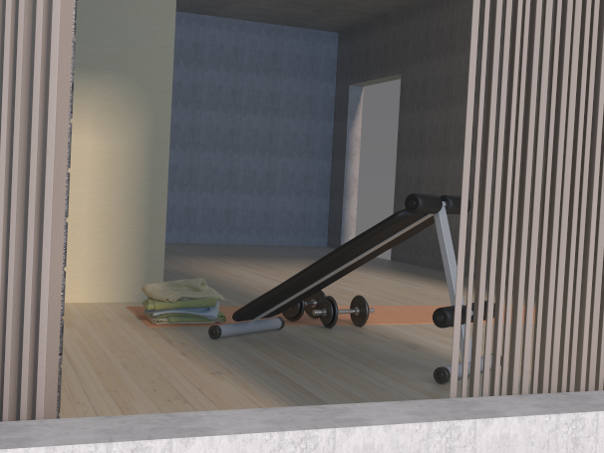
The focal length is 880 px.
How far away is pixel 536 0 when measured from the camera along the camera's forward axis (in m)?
2.15

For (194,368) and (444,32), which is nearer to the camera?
(194,368)

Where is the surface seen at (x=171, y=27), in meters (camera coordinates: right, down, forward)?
(-0.78, -1.20, 5.38)

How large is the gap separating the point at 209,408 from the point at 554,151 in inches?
56.3

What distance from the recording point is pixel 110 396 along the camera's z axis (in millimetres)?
3054

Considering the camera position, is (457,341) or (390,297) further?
(390,297)

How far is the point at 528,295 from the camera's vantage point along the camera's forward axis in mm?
2192

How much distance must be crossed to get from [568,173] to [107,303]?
366 cm

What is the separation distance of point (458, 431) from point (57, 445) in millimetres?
829

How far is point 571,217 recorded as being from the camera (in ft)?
7.34

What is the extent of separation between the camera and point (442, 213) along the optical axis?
12.2 feet

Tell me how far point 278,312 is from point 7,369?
273cm

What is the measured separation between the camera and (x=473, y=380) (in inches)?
84.7

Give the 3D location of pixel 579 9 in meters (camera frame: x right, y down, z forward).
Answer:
(0.70, -0.55, 2.19)

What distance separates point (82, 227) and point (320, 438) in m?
3.75

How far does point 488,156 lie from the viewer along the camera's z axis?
6.98 feet

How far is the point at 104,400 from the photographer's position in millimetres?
2997

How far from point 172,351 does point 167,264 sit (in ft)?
13.5

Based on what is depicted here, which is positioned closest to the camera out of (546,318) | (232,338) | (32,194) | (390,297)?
(32,194)

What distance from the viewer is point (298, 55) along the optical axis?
11214 millimetres

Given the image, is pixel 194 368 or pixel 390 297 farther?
pixel 390 297

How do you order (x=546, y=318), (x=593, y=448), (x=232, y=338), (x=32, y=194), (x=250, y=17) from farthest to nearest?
(x=250, y=17) → (x=232, y=338) → (x=546, y=318) → (x=593, y=448) → (x=32, y=194)

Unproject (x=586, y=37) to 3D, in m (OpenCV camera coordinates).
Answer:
(0.72, -0.48, 2.20)
